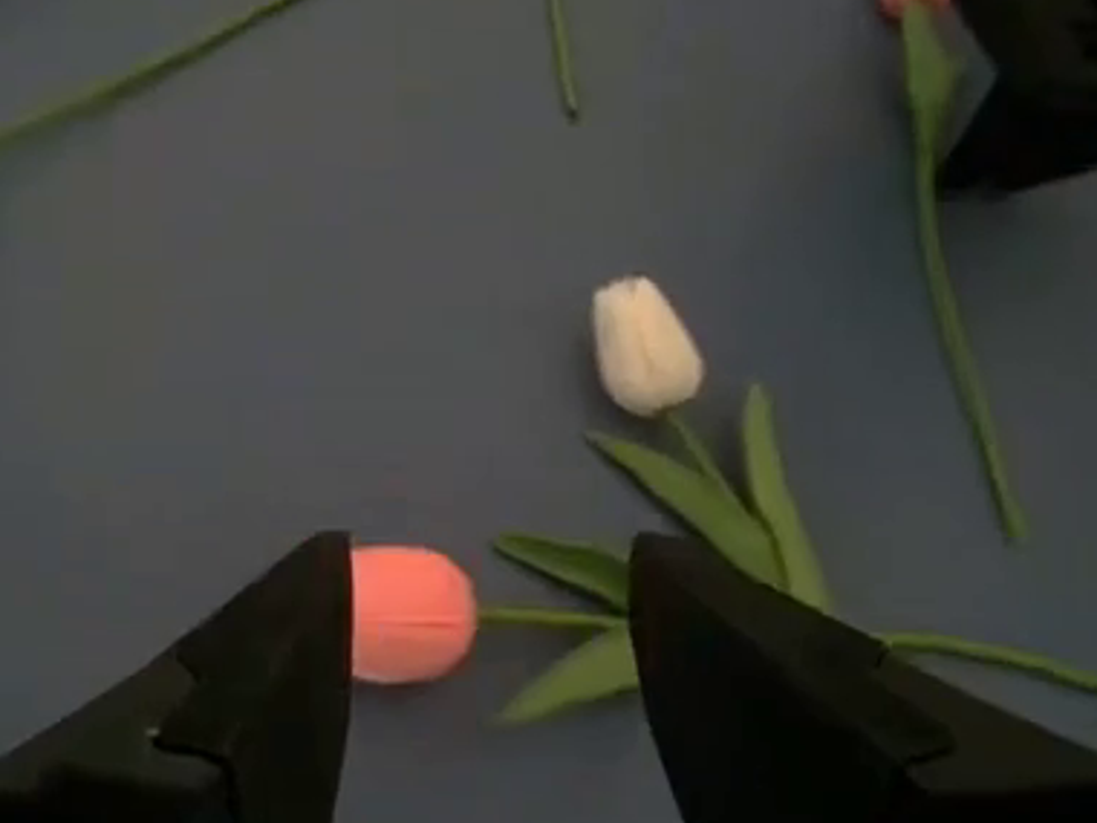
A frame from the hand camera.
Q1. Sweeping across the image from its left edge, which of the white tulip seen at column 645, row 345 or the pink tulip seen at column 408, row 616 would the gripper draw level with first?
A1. the pink tulip

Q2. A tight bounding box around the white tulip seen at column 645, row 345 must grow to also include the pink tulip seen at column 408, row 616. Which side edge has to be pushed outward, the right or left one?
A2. left

